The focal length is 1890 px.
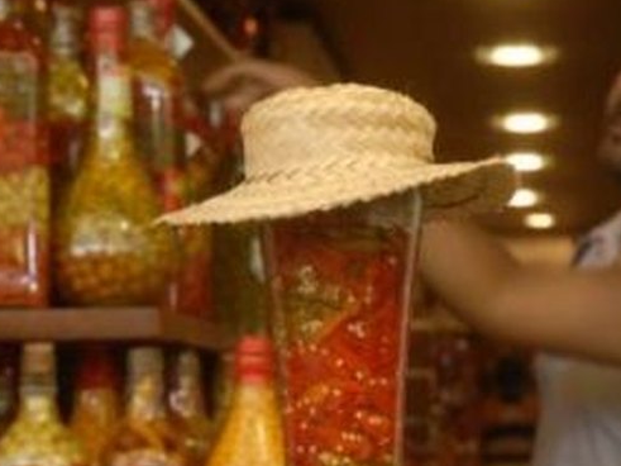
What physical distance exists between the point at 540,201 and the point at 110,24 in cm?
878

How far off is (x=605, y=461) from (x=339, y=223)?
2016 millimetres

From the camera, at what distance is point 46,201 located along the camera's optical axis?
181cm

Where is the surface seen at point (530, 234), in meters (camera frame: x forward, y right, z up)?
(12.09, 1.41, -0.01)

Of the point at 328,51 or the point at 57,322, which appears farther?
the point at 328,51

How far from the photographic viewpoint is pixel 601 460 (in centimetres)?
284

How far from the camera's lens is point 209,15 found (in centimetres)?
337

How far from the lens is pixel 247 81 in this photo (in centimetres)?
217

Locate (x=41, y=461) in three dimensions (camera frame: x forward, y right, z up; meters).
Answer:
(1.71, -0.24, -0.21)

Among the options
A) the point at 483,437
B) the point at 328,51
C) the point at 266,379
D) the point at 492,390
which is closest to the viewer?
the point at 266,379

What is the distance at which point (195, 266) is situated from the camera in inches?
79.7

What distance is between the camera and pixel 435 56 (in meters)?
6.35

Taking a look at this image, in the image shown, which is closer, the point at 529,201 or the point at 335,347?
the point at 335,347

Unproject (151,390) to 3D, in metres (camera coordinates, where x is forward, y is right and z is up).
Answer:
(1.80, -0.15, -0.15)

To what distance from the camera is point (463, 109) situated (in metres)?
7.33

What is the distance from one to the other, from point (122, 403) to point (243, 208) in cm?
105

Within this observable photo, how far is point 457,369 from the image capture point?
18.3 ft

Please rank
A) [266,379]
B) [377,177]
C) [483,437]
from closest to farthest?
[377,177], [266,379], [483,437]

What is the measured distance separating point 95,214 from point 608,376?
4.11 feet

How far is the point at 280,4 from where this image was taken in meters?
5.46

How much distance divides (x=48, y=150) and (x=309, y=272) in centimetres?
97

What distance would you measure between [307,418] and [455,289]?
4.96 ft

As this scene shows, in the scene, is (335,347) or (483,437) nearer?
(335,347)
